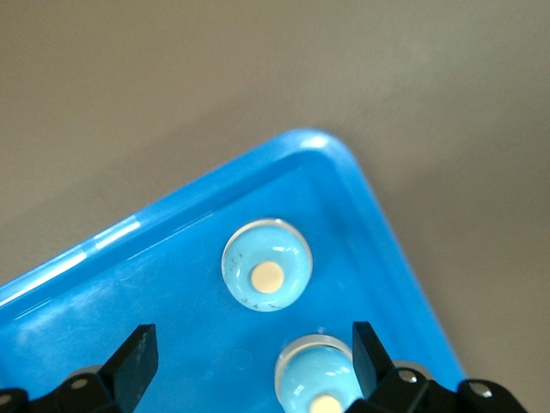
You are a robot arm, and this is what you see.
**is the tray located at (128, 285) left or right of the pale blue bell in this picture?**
Left

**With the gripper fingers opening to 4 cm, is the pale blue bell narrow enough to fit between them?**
No

